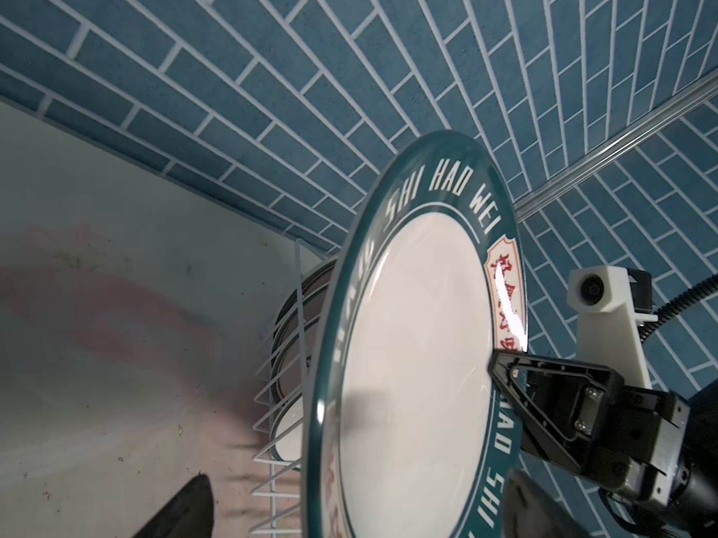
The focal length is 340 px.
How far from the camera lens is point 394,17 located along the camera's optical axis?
39.8 cm

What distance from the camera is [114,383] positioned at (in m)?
0.260

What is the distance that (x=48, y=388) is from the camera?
227 millimetres

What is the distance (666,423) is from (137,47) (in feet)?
1.611

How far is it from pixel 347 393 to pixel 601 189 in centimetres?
86.3

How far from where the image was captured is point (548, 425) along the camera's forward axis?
0.193 metres

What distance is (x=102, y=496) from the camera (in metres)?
0.218

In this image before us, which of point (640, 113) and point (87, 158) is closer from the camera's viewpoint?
point (87, 158)

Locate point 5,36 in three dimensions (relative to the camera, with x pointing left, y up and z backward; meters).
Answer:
(0.301, 0.186, -0.302)

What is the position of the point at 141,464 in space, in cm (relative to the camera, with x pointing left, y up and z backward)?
(16.1, -13.5, -24.5)

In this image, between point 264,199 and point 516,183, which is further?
point 516,183

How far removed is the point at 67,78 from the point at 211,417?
0.335 meters

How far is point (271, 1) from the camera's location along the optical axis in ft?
1.140

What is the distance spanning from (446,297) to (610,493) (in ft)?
0.435

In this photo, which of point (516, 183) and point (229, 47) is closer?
point (229, 47)

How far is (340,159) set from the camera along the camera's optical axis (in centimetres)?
53.3

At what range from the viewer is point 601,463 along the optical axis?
17.7 cm
